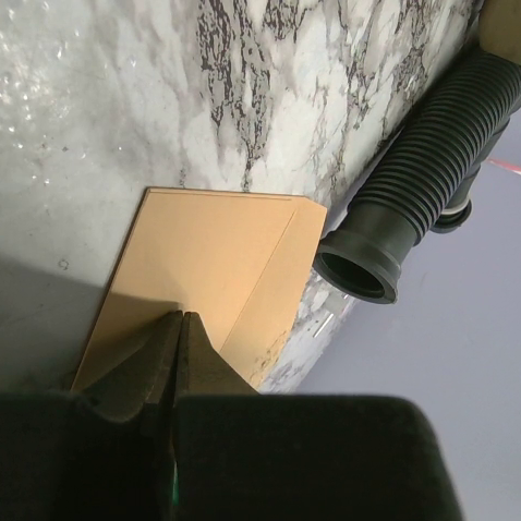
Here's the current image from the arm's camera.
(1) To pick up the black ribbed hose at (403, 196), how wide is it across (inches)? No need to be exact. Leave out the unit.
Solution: 2
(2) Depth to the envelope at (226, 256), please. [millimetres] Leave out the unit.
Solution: 155
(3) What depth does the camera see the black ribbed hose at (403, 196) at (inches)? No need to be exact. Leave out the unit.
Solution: 9
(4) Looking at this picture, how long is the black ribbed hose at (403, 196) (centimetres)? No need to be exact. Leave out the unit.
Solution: 17
